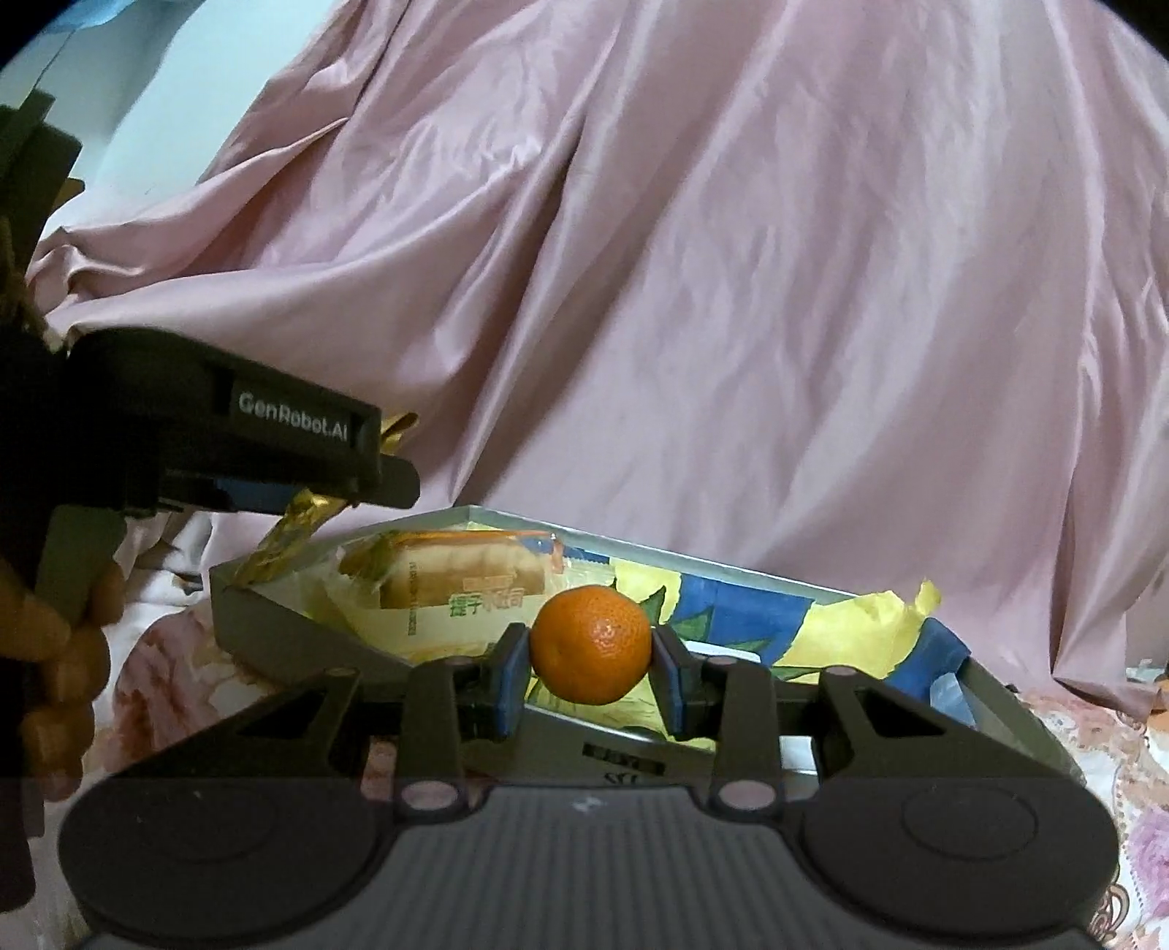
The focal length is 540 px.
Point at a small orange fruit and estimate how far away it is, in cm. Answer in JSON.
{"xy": [590, 641], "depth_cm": 12.4}
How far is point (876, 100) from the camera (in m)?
0.327
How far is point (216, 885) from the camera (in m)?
0.033
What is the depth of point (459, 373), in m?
0.351
